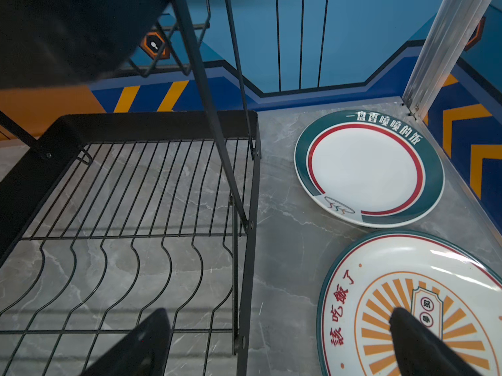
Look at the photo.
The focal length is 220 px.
the teal-rimmed plate at (370,168) span across: 8 inches
the orange sunburst plate at (451,274) z distance from camera: 9 inches
the teal-rimmed plate at (370,168) z distance from camera: 13 inches
